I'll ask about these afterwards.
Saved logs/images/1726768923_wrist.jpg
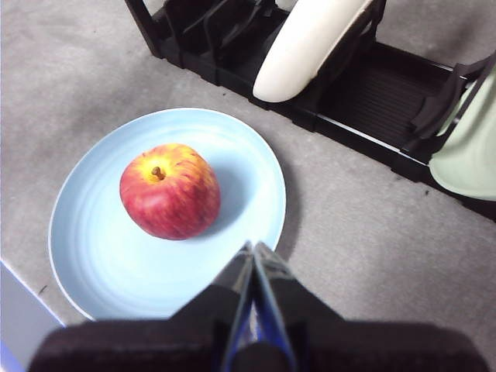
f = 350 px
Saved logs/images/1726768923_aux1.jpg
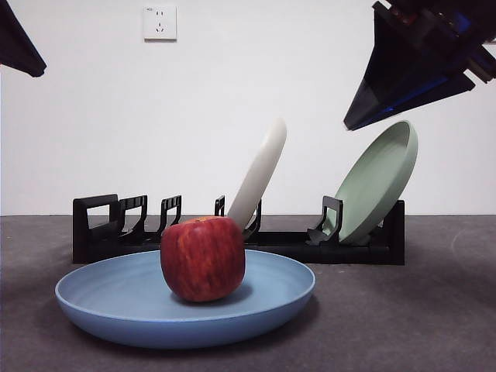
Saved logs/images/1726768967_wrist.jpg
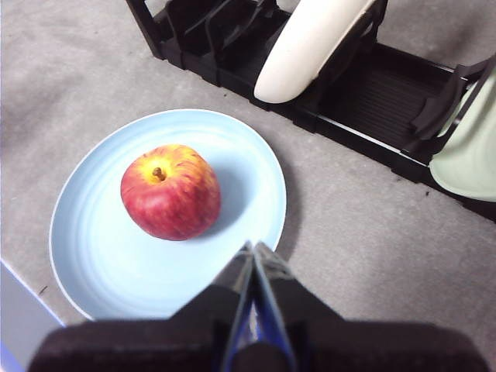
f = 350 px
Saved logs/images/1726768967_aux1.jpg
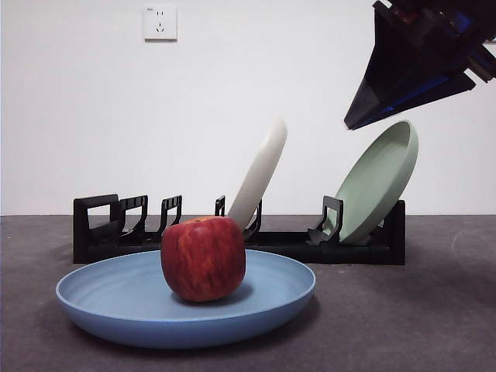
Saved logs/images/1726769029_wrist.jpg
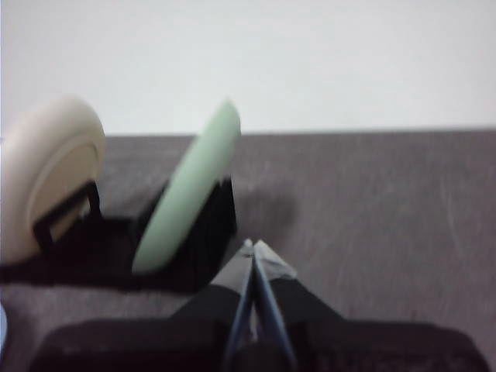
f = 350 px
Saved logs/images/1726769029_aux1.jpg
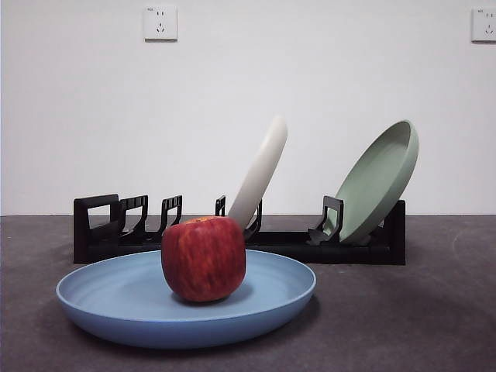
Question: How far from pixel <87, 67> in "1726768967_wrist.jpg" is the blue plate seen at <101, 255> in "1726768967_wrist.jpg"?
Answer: Approx. 24.9 cm.

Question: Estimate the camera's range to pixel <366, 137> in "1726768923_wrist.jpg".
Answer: Approx. 29.6 cm.

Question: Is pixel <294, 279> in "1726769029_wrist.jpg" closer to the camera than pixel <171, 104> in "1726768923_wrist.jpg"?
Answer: Yes.

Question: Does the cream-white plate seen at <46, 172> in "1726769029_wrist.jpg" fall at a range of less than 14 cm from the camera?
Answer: No.

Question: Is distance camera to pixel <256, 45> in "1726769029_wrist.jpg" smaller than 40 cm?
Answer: No.

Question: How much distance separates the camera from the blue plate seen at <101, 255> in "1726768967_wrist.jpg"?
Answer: Approx. 29.6 cm.

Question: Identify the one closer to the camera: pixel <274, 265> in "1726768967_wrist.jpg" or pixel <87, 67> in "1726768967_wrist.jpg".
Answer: Pixel <274, 265> in "1726768967_wrist.jpg".

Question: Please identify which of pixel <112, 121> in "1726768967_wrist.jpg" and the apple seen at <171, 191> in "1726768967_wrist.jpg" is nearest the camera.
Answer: The apple seen at <171, 191> in "1726768967_wrist.jpg".

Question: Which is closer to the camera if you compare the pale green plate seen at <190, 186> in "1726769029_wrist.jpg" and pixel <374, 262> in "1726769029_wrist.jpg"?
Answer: The pale green plate seen at <190, 186> in "1726769029_wrist.jpg".

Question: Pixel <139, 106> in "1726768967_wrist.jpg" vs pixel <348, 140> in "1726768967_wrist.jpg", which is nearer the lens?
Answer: Pixel <348, 140> in "1726768967_wrist.jpg".

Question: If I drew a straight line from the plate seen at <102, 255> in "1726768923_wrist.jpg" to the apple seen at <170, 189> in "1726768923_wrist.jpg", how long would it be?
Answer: Approx. 10.4 cm.

